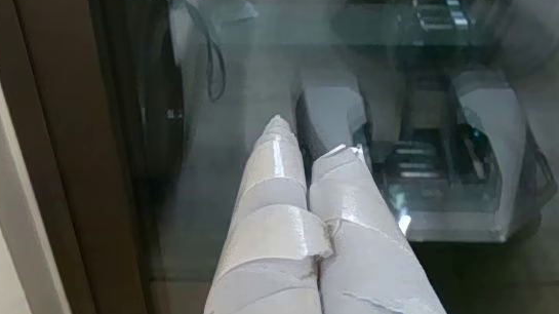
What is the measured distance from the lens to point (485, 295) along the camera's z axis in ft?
2.755

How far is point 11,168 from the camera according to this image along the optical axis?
66.0 cm

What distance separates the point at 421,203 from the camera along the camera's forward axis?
2.400 ft

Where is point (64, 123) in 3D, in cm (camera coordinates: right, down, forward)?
(-21.2, -3.1, 64.8)

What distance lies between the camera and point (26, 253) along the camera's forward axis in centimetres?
68.5

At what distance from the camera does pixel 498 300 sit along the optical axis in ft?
2.776

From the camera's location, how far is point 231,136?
0.672m

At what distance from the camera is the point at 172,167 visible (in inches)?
27.42

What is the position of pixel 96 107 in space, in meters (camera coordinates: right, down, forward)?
(-0.175, -0.045, 0.634)

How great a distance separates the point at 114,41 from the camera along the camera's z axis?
59.8 cm

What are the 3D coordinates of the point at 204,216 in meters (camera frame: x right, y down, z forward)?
(-0.085, 0.069, 0.742)

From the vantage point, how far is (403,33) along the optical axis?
0.596 meters
